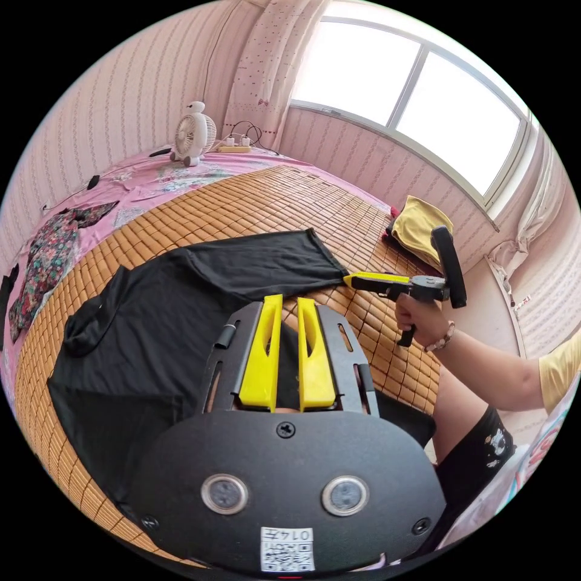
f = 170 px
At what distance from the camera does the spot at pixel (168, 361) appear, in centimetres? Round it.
approximately 18 centimetres

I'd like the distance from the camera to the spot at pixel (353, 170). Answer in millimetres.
approximately 1088 millimetres

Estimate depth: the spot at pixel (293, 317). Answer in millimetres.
approximately 262 millimetres

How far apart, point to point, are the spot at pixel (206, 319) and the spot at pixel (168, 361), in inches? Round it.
approximately 3 inches

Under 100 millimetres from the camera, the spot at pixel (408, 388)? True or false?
false

